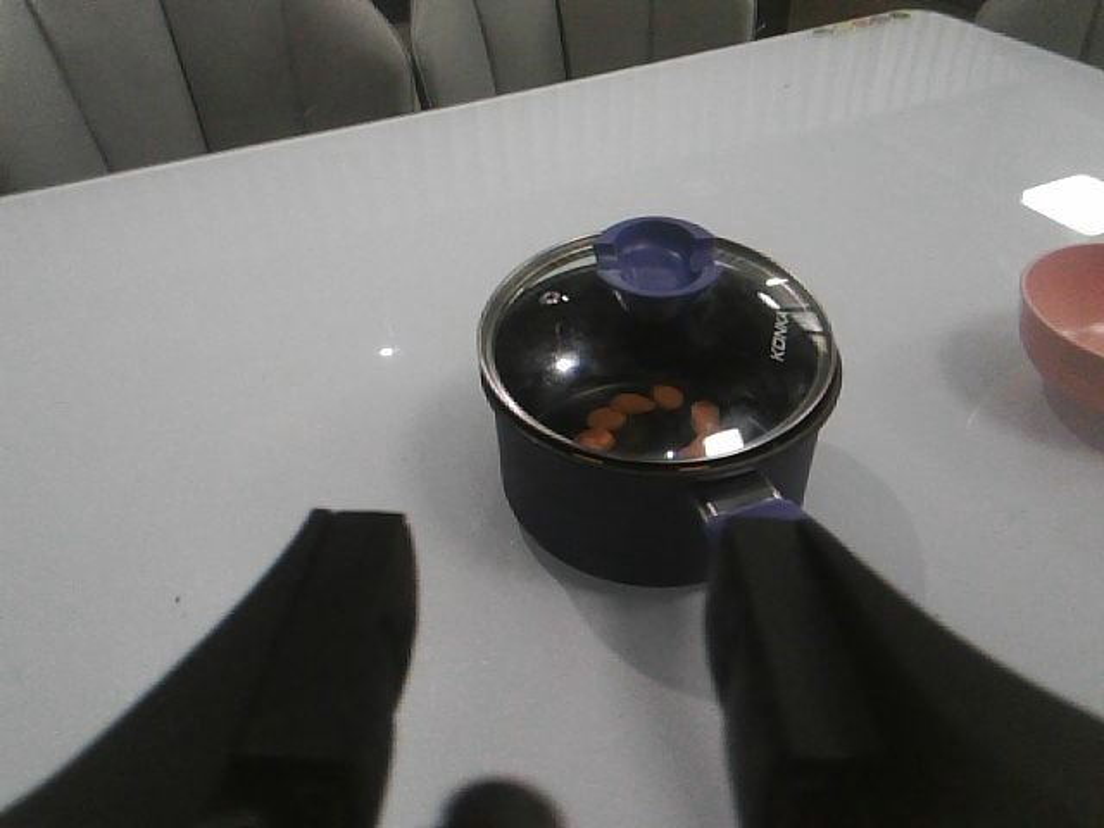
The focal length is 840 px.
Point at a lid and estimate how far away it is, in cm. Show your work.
Pixel: (668, 306)
Endpoints: (480, 341), (832, 341)
Size in the image = 832 - 480 = 352 px
Actual size ~ 16.8 cm
Depth = focal length * actual size / size in the image = 840 * 16.8 / 352 = 40.1 cm
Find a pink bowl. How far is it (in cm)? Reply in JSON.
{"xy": [1063, 283], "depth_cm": 51.5}
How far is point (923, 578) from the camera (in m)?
0.41
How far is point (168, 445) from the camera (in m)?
0.50
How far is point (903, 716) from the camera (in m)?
0.08
